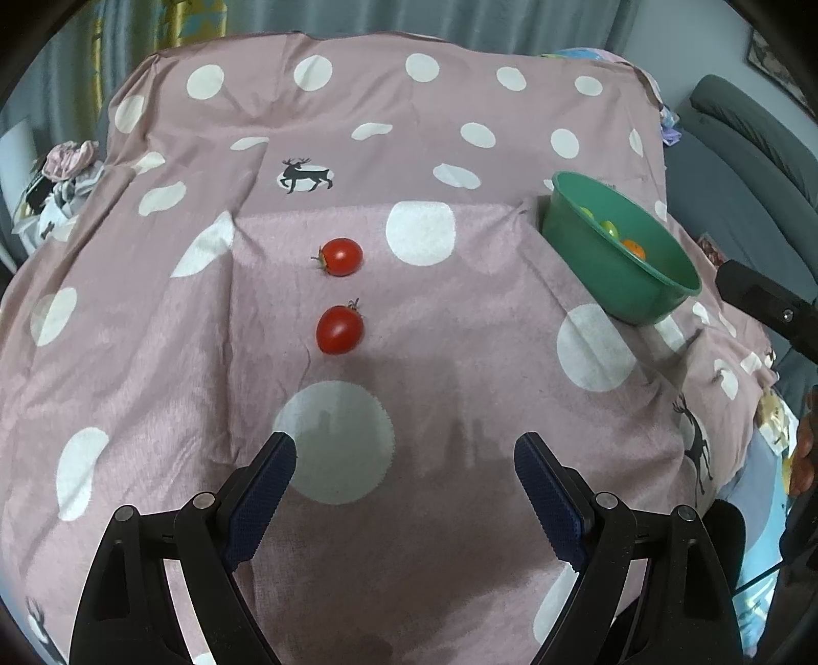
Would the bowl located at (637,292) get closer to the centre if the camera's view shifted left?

no

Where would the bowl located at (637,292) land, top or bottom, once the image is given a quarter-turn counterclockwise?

top

